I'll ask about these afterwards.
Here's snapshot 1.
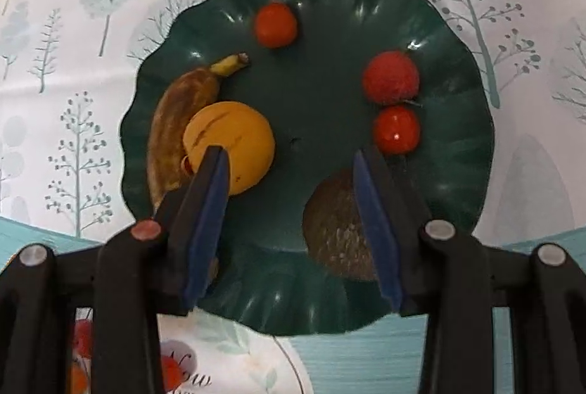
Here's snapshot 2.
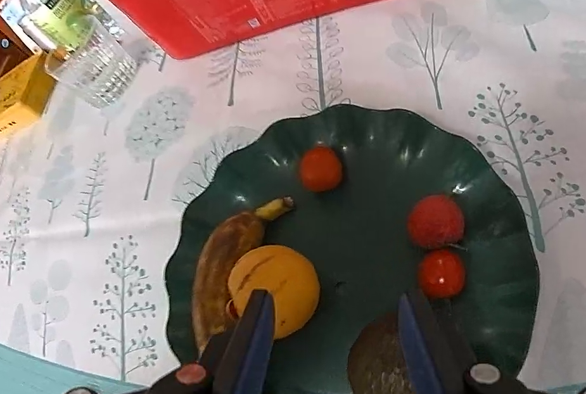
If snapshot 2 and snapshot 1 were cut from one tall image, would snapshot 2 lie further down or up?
up

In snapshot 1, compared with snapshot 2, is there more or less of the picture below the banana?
more

